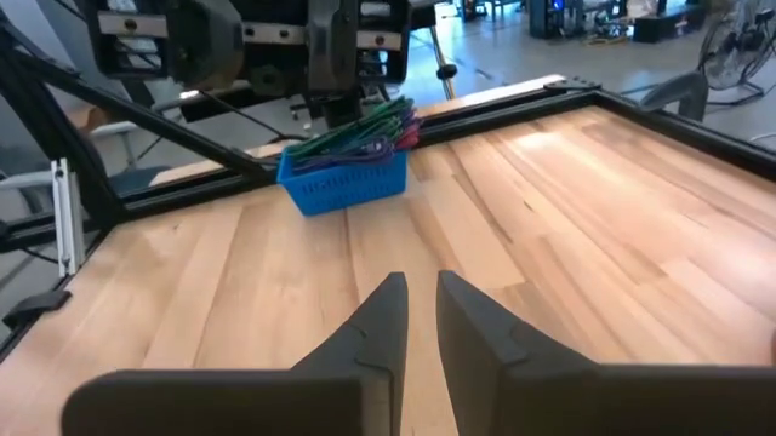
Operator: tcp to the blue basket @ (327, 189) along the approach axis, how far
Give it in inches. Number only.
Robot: 13.2
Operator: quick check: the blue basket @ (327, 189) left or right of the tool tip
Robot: left
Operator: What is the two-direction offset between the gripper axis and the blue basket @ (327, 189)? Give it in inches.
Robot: left 3.0, then down 2.7
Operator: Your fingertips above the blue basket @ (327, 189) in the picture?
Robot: no
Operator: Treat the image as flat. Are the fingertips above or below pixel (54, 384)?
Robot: above
